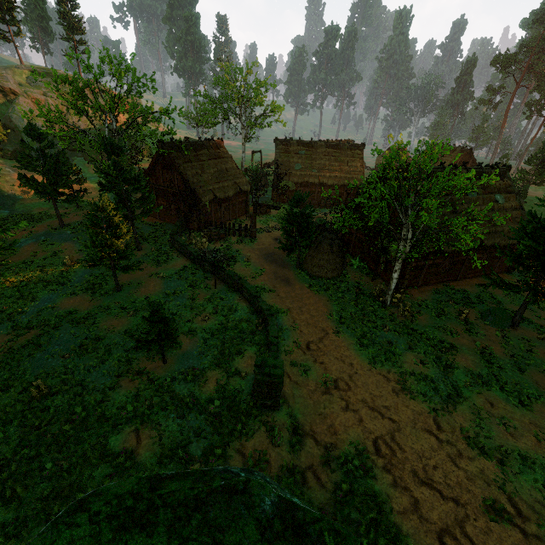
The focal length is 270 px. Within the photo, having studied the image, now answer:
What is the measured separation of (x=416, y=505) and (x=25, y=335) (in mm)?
19359

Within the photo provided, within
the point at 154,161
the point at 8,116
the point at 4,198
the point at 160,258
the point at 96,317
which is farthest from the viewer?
the point at 8,116

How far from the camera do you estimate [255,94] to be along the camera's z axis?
3806cm

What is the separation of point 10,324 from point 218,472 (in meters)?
17.0

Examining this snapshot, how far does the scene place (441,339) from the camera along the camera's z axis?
15742 millimetres

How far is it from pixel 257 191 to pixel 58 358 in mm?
26830

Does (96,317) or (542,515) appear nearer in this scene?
(542,515)

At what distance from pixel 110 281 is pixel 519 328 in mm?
26430

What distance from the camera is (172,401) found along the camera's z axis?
1159 centimetres

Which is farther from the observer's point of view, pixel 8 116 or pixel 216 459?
pixel 8 116

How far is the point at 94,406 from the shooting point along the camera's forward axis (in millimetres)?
11250

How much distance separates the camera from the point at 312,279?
21.2 meters

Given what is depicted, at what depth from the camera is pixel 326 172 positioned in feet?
122

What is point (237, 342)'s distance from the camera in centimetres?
1477

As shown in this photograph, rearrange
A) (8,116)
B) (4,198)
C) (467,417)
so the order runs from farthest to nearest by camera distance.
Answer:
(8,116) > (4,198) > (467,417)

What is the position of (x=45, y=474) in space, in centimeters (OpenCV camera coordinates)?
(-735, 655, 882)

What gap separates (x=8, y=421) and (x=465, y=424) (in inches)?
711

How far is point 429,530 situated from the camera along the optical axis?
823cm

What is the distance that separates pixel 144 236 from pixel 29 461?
19481mm

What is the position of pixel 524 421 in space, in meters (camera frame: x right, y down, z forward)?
(10.50, 6.20, 11.37)

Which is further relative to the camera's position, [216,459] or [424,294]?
[424,294]

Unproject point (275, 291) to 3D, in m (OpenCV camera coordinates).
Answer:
(0.21, 1.38, 19.66)

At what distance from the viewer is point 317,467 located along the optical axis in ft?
33.2
